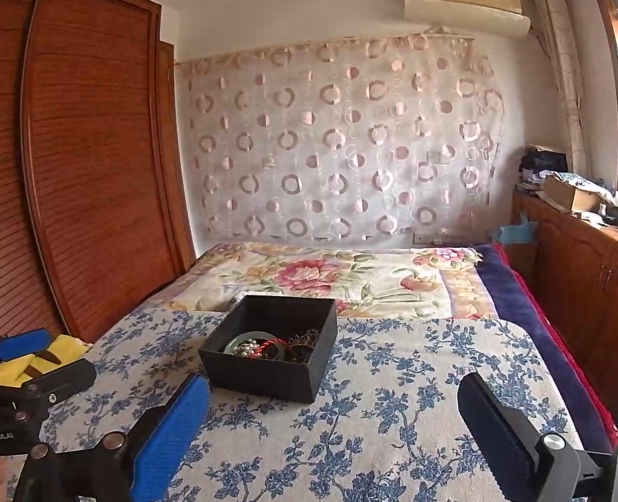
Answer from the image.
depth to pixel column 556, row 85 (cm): 145.9
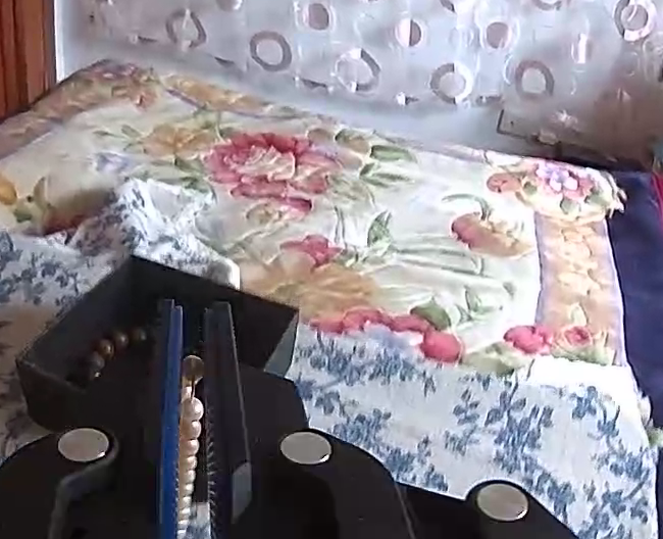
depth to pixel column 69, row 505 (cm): 7.1
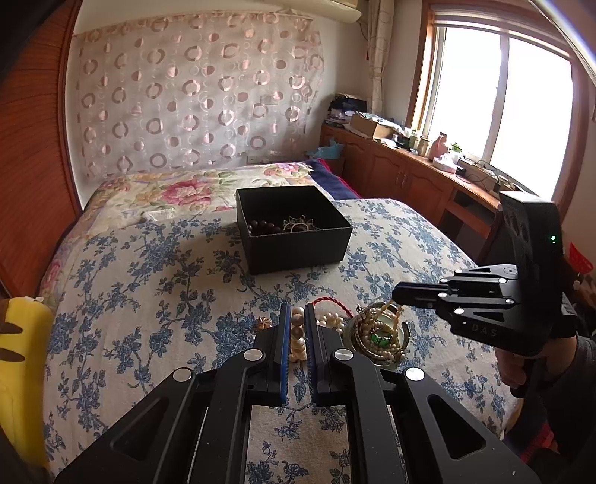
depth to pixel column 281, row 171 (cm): 134.7
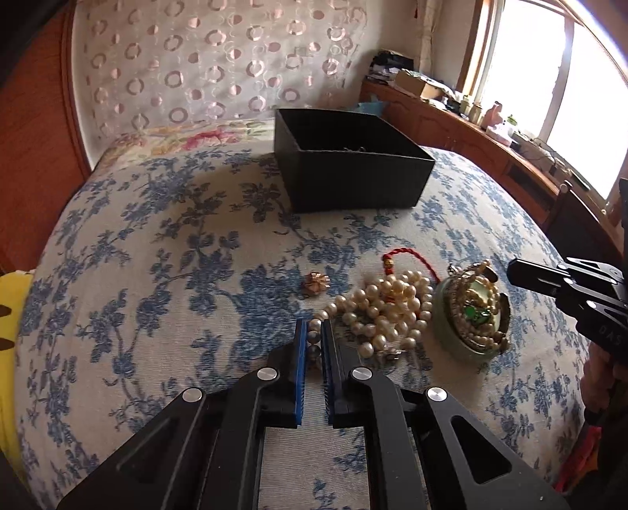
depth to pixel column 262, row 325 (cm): 13.2
